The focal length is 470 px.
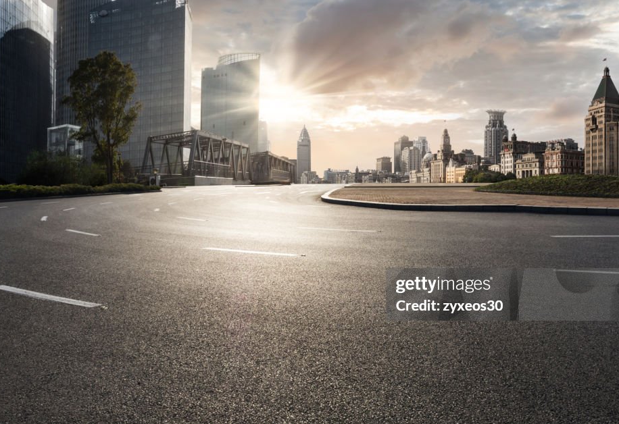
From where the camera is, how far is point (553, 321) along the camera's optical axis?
13.9 feet

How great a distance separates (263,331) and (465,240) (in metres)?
6.66

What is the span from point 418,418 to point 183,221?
1270 centimetres

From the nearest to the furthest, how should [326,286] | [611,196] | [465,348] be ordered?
[465,348] < [326,286] < [611,196]

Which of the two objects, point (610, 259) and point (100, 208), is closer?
point (610, 259)

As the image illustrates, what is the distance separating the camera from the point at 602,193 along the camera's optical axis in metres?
24.1

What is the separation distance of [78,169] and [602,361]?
46554mm

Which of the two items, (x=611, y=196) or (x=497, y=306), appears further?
(x=611, y=196)

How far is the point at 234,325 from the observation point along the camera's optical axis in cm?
418

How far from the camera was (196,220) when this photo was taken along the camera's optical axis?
48.9 feet

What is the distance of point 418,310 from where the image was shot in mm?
4653

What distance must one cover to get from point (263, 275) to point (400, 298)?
200cm

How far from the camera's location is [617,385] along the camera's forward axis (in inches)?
114

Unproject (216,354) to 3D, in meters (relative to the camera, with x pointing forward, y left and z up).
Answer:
(3.52, 0.69, -1.06)

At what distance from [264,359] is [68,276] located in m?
4.12

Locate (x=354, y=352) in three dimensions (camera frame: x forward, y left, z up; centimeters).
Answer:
(350, -33, -105)

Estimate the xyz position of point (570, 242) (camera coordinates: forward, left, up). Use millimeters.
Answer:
(9159, -5116, -606)

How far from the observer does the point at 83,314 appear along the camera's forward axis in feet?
14.9

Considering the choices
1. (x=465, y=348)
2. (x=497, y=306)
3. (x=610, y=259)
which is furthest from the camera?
(x=610, y=259)

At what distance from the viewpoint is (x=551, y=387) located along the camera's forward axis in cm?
289

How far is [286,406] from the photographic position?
2710 mm

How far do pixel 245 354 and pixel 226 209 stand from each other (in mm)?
16757

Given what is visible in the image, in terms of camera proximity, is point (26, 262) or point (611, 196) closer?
point (26, 262)
